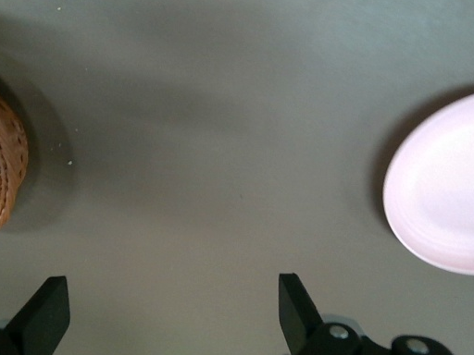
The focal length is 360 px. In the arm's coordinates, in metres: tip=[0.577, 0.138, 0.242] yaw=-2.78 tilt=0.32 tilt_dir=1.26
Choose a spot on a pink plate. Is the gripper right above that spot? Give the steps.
Pink plate: pixel (437, 196)
Where the gripper would land: (231, 126)
Error right in the image ≈ 0.217 m
Error up in the image ≈ -0.063 m
Image right, in the arm's axes = (cos(yaw), sin(yaw)) = (cos(-2.78), sin(-2.78)) = (-0.935, -0.354)
Image up, in the arm's axes = (-sin(yaw), cos(yaw)) = (0.354, -0.935)
Move = error right · image right + error up · image up = 0.217 · (-0.935, -0.354) + (-0.063) · (0.354, -0.935) = (-0.225, -0.018) m
Target = tip + move = (0.577, 0.138) + (-0.225, -0.018) = (0.352, 0.120) m
Length of the move = √((-0.225)² + (-0.018)²) = 0.226 m
Lined up (within 0.02 m)? 0.226 ≥ 0.02, so no
